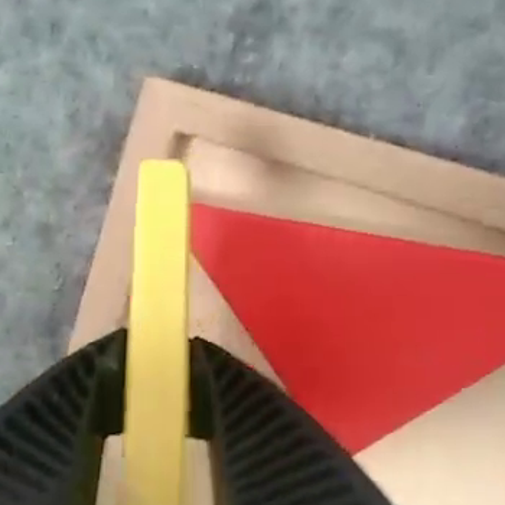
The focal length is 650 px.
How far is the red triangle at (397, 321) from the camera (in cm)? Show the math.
Physical span ≈ 4.1 cm
Edges: (377, 439), (411, 242)
Span in pixels = √((411 − 377)² + (439 − 242)²) = 200 px
Distance from the camera = focal length × physical span / span in pixels = 650 × 4.1 / 200 = 13.3 cm
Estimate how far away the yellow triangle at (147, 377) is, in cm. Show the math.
Physical span ≈ 1.1 cm
Edges: (124, 377), (188, 377)
Span in pixels = 188 − 124 = 64 px
Distance from the camera = focal length × physical span / span in pixels = 650 × 1.1 / 64 = 11.2 cm
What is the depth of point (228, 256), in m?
0.137
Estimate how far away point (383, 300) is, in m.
0.133
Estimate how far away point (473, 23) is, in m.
0.136
